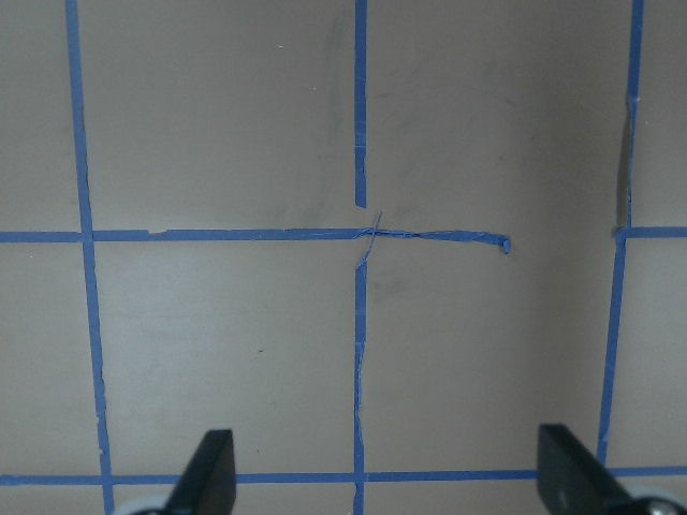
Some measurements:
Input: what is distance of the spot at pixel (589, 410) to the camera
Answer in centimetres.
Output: That's 47.8 cm.
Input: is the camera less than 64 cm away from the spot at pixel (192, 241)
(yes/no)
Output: Yes.
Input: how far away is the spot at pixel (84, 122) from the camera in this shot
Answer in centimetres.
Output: Roughly 42.7 cm from the viewpoint.
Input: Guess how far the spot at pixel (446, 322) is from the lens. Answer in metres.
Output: About 0.461 m from the camera.
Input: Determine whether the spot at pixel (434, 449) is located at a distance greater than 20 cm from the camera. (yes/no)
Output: Yes.
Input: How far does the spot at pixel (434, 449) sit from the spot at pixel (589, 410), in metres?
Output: The distance is about 0.154 m.
